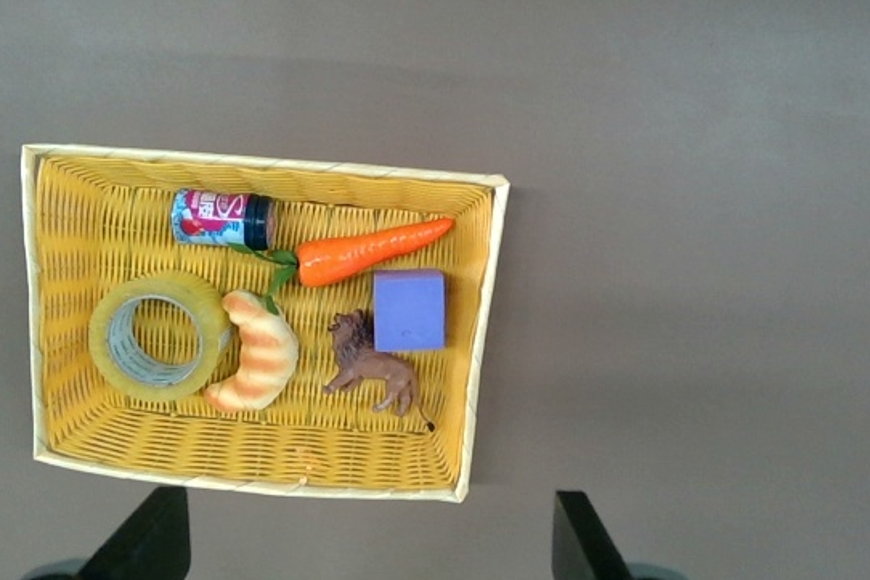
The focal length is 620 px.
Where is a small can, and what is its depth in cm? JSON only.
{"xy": [206, 216], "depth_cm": 51.6}
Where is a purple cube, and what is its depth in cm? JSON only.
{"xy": [408, 296], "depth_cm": 52.5}
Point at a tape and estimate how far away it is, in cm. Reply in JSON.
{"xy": [127, 365], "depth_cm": 54.7}
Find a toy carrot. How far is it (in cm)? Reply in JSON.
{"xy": [323, 261], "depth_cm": 54.0}
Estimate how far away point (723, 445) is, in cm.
62.6
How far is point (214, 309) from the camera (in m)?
0.545
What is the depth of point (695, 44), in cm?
55.2
